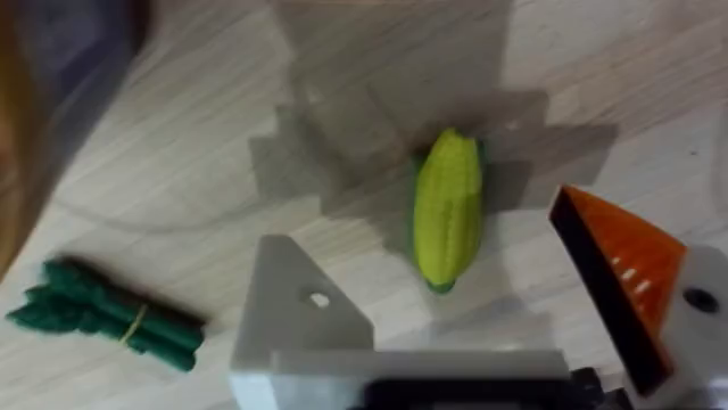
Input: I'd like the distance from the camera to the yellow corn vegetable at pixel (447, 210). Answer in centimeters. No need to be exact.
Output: Approx. 19 cm.
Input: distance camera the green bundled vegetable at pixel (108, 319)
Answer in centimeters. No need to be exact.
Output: Approx. 22 cm.
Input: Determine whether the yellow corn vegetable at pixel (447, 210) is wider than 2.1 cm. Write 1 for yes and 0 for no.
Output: 1
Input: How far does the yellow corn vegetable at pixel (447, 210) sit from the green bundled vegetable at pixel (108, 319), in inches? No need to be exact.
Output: Approx. 7 in.
